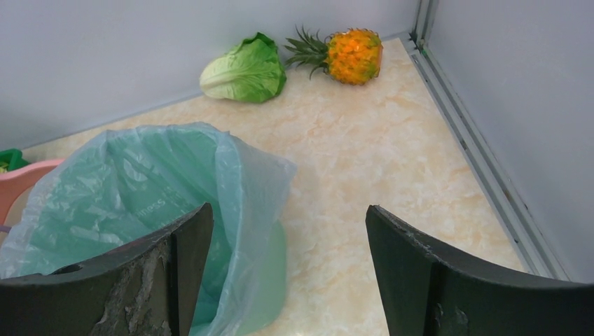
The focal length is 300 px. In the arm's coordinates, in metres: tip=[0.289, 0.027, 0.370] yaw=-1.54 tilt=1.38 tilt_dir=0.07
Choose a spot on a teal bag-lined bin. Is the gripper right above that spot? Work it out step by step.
Teal bag-lined bin: pixel (147, 171)
Spot straight below the gripper: (339, 297)
Error right in the image ≈ -0.201 m
Error up in the image ≈ 0.115 m
Image right, in the arm's axes = (cos(yaw), sin(yaw)) = (cos(-1.54), sin(-1.54)) = (0.031, -1.000)
Image up, in the arm's axes = (-sin(yaw), cos(yaw)) = (1.000, 0.031)
Move = error right × image right + error up × image up = -0.201 × (0.031, -1.000) + 0.115 × (1.000, 0.031) = (0.109, 0.205) m
Goal = tip + move = (0.289, 0.027) + (0.109, 0.205) = (0.398, 0.232) m
Length of the move = √(0.109² + 0.205²) = 0.232 m
Lined up (within 0.02 m)? 0.232 ≥ 0.02, so no
